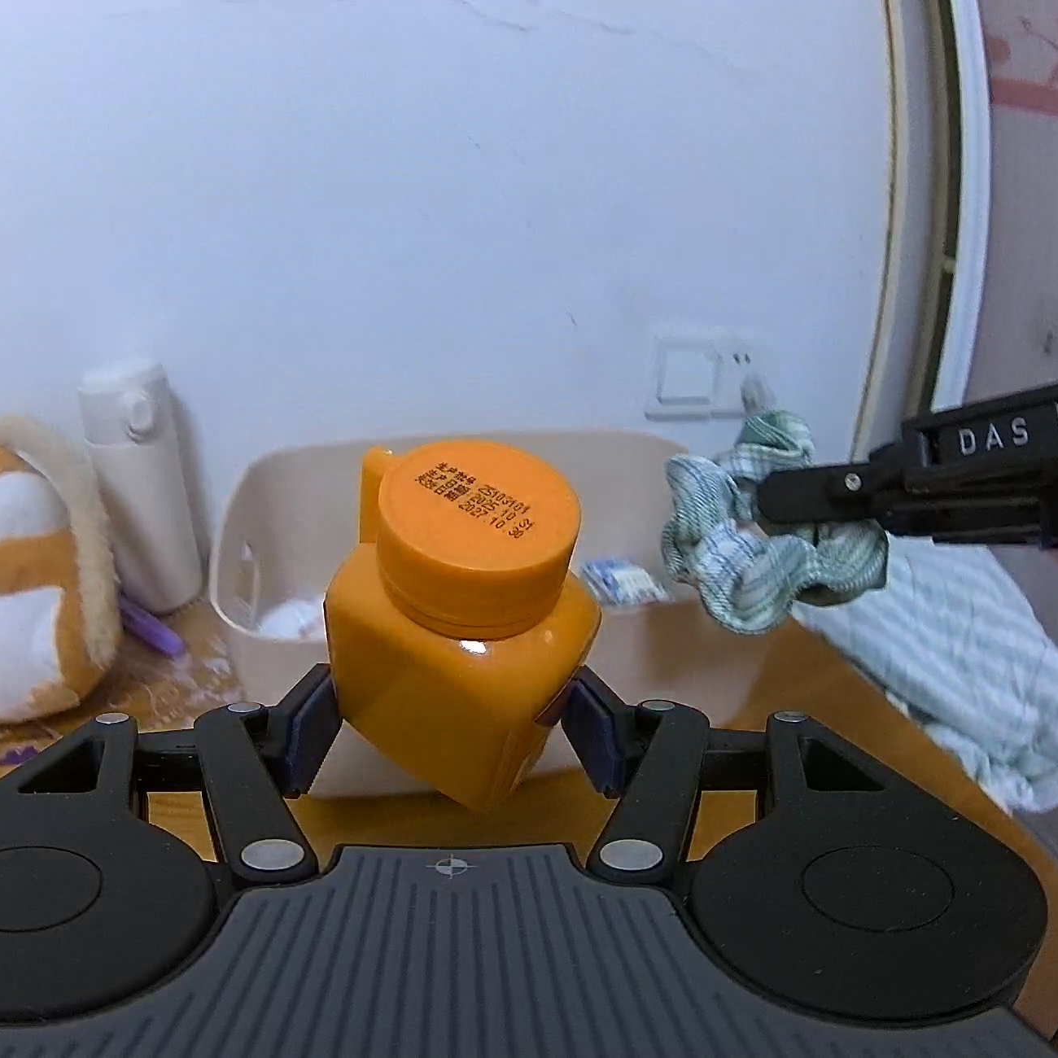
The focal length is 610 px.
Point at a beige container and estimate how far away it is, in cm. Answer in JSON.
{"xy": [289, 526], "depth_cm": 39.5}
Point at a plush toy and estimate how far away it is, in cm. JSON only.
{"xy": [4, 541], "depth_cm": 26.2}
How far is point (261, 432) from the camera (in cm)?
44.9
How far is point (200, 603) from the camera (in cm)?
43.1
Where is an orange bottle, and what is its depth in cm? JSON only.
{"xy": [461, 622], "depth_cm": 10.1}
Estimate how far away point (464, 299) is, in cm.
45.5
